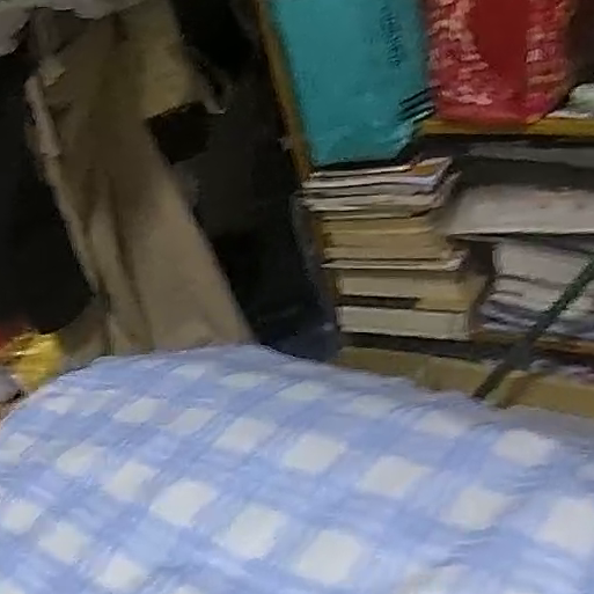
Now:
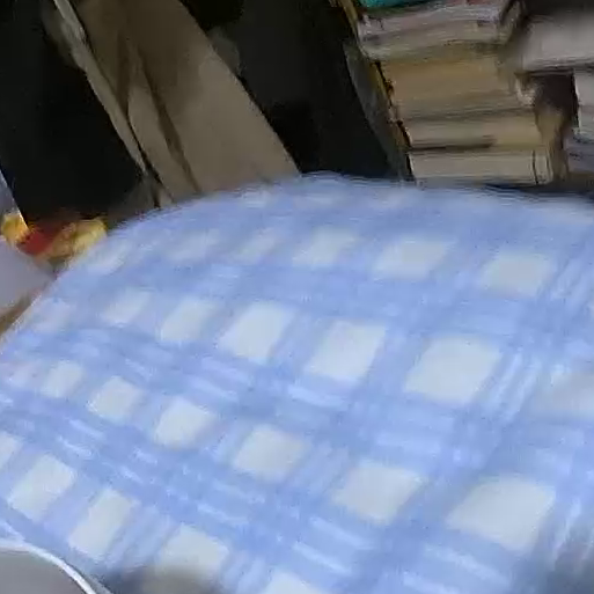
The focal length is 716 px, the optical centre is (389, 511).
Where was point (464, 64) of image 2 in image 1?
[399, 225]
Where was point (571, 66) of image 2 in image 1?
[496, 235]
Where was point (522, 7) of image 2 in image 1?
[458, 175]
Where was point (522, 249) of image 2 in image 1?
[401, 456]
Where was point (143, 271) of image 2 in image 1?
[93, 427]
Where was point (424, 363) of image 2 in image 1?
[313, 548]
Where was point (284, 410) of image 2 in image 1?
[202, 575]
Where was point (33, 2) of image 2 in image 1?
[17, 113]
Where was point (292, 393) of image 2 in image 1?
[210, 561]
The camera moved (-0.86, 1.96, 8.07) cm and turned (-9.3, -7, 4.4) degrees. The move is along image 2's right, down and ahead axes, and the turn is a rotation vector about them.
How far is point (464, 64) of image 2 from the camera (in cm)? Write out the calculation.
Same point in image 1: (399, 225)
Lens distortion: too large to triangulate
Estimated depth ~ 76.3 cm
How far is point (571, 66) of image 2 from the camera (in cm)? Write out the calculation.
Same point in image 1: (496, 235)
Lens distortion: too large to triangulate
Estimated depth ~ 73.6 cm
